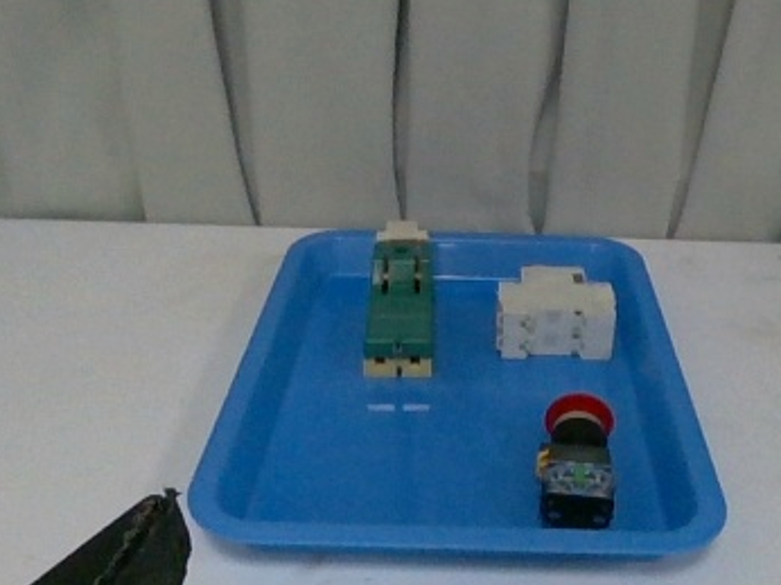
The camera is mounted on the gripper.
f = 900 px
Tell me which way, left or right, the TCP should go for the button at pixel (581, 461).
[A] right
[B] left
A
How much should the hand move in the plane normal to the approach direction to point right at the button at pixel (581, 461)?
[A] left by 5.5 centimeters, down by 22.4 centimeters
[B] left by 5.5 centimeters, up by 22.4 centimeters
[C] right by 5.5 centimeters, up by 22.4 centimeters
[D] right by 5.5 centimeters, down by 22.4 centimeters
D
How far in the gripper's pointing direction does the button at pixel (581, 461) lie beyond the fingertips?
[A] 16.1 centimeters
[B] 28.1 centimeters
B
